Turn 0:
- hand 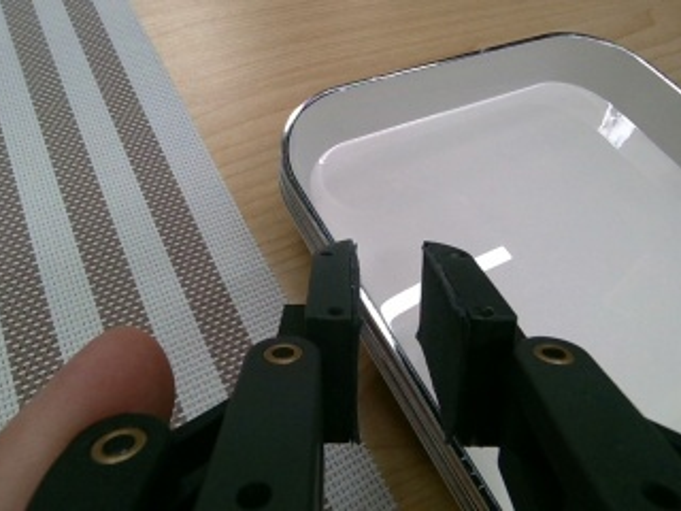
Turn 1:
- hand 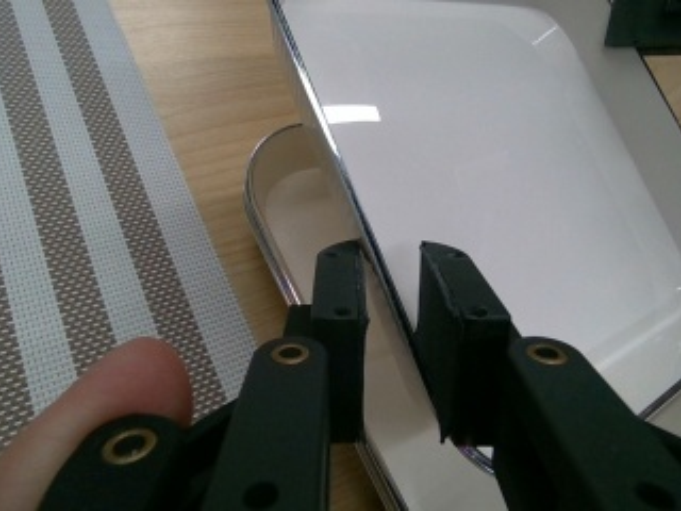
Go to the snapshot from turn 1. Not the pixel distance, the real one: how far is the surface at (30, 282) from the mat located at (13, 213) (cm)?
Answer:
2.5 cm
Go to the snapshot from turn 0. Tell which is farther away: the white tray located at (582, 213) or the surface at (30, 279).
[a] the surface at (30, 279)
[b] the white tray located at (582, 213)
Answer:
b
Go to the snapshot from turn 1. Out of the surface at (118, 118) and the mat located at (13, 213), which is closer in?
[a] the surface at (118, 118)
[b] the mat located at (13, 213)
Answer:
b
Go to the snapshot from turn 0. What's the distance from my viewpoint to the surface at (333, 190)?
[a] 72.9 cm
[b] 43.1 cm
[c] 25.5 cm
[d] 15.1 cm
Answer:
d
